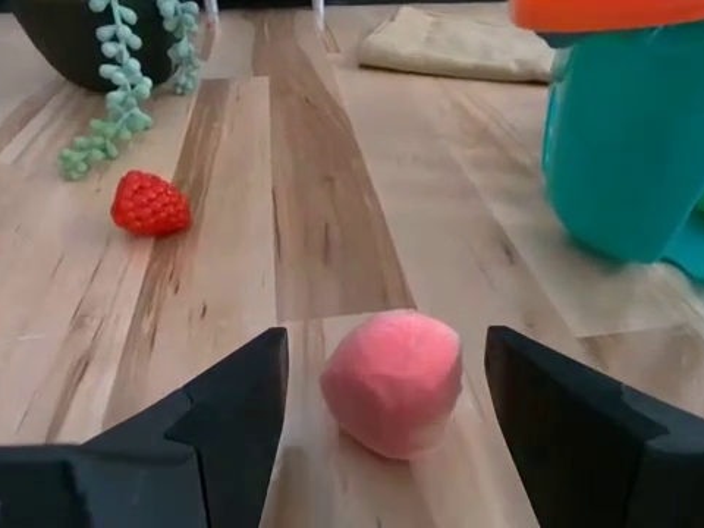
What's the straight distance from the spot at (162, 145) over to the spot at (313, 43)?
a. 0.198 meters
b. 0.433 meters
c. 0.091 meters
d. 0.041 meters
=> a. 0.198 meters
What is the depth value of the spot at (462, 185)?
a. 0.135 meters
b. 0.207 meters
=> b. 0.207 meters
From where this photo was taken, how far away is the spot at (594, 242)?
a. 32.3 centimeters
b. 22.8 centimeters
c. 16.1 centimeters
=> c. 16.1 centimeters
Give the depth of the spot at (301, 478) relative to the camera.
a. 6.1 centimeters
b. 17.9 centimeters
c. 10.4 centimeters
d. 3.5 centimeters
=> c. 10.4 centimeters
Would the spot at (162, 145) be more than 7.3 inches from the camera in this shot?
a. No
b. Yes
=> b. Yes
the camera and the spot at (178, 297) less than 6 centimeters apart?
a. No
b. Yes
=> a. No
